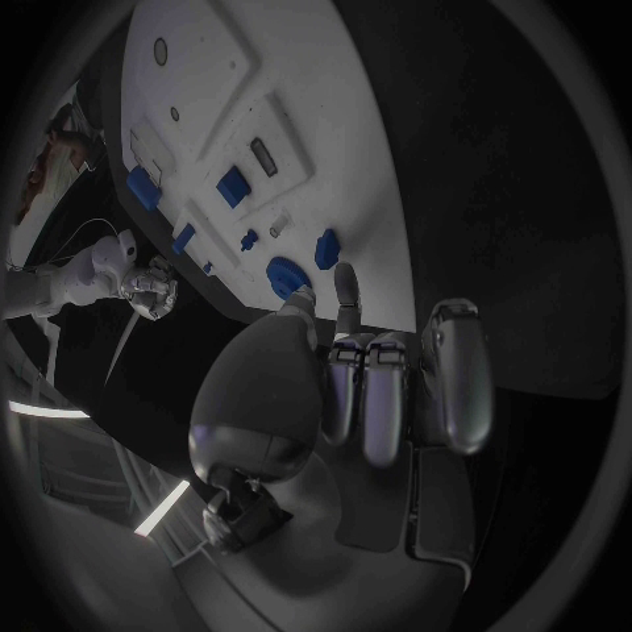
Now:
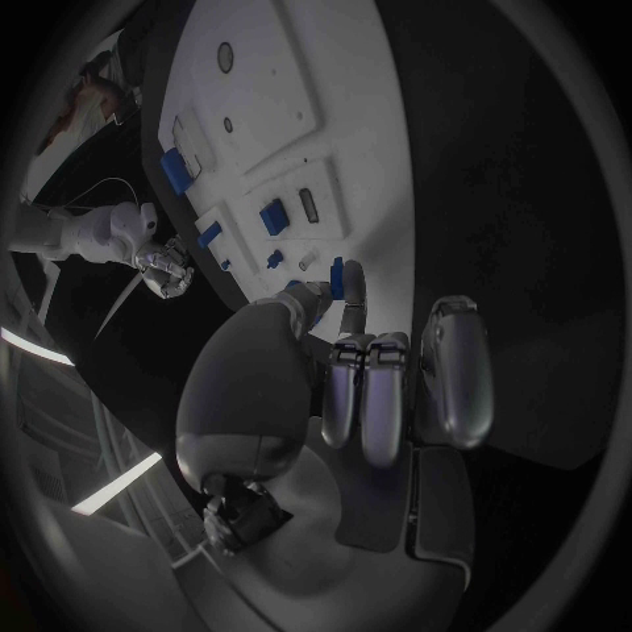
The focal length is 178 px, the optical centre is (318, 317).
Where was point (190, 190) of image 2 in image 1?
[161, 203]
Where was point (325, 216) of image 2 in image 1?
[282, 160]
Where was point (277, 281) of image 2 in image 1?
[259, 266]
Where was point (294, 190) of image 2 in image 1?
[245, 146]
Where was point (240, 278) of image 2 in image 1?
[226, 278]
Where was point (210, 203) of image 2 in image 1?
[180, 207]
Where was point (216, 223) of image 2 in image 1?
[188, 224]
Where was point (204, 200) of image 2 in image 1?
[176, 208]
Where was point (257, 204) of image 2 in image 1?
[217, 184]
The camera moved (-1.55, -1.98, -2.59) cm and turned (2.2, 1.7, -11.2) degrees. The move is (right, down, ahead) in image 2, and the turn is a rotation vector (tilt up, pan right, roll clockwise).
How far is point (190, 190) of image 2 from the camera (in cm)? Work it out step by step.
Same point in image 1: (161, 203)
Lens distortion: too large to triangulate
Depth ~ 24.4 cm
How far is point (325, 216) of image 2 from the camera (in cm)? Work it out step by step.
Same point in image 1: (282, 160)
Lens distortion: too large to triangulate
Depth ~ 12.5 cm
